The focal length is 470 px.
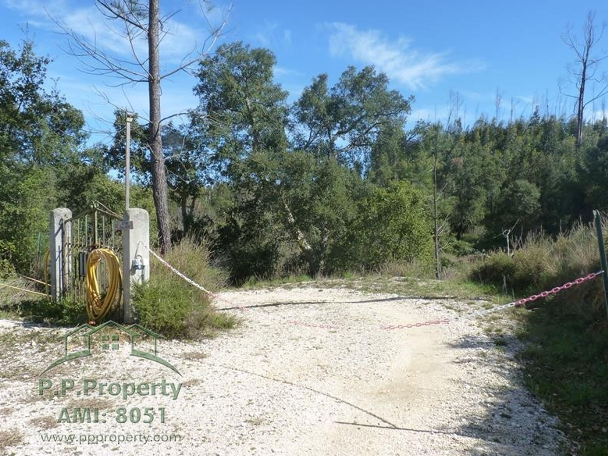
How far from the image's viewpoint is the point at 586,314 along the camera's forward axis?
691cm

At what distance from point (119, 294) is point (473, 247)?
3347 centimetres

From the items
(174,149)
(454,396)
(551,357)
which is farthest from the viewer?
(174,149)

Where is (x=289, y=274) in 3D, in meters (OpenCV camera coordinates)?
(-0.55, 1.76, 17.63)

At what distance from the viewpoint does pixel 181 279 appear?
22.7 feet

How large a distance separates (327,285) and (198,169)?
9.70 metres

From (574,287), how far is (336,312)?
4.05 m

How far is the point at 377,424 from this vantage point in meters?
4.05

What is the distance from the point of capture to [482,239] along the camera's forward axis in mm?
38554

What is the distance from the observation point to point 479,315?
323 inches

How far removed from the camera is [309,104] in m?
25.2

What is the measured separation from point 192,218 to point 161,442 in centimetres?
1994

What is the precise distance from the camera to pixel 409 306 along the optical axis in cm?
921

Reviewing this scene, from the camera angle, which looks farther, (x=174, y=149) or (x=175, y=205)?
(x=175, y=205)

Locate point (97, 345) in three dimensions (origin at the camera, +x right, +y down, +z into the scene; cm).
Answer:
(-249, 142, 566)

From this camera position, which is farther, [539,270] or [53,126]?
[53,126]

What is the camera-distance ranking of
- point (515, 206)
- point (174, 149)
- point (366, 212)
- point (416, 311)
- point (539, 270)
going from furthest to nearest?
point (515, 206)
point (366, 212)
point (174, 149)
point (539, 270)
point (416, 311)

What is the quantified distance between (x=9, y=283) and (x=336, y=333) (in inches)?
273

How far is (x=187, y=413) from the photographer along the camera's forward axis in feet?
13.2

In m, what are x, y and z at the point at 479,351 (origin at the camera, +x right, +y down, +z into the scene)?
(2.32, 1.63, 6.19)

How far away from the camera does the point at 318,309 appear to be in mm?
8813

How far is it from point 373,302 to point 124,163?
10.5m

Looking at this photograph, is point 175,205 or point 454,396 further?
point 175,205
